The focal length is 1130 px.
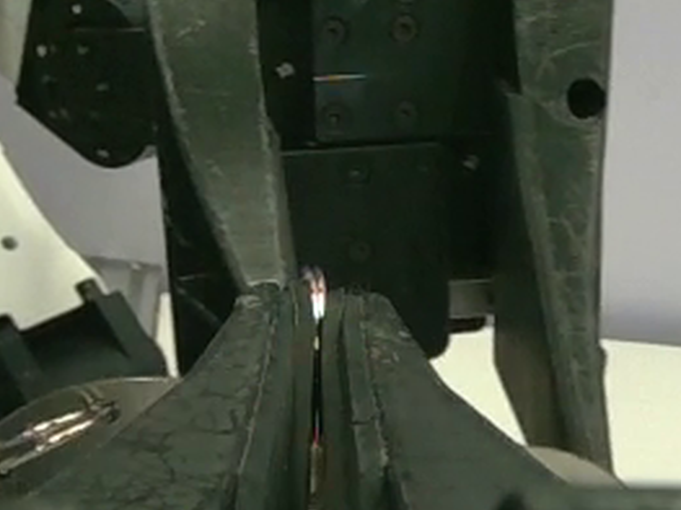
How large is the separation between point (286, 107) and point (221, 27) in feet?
0.095

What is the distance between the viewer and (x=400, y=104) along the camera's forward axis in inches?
9.18

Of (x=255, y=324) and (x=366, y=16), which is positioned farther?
(x=366, y=16)

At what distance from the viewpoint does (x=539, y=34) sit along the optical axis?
213 millimetres

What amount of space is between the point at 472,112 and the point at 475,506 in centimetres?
16.4

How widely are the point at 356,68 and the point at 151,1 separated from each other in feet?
0.147

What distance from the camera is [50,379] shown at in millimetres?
449

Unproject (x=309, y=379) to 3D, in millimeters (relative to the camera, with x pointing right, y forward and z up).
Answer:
(-3, 128, -14)

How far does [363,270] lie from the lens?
24.3cm

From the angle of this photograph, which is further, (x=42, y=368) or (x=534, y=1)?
(x=42, y=368)

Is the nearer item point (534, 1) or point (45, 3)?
point (534, 1)

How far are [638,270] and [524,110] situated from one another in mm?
640

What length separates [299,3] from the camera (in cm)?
22.5

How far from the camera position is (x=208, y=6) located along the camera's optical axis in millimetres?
209

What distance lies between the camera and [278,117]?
23.3 centimetres

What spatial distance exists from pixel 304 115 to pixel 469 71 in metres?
0.036

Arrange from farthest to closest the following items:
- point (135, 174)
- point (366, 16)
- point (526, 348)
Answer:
point (135, 174) > point (366, 16) > point (526, 348)

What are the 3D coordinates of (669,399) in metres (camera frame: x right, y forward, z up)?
(0.225, 0.777, -0.098)

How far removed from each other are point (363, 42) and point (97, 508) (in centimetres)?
16.3

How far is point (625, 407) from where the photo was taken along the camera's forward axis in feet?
2.486

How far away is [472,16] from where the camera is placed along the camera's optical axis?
0.750ft

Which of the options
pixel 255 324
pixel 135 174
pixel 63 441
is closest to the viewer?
pixel 255 324

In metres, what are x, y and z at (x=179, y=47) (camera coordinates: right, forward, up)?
(-0.030, 0.207, 0.039)
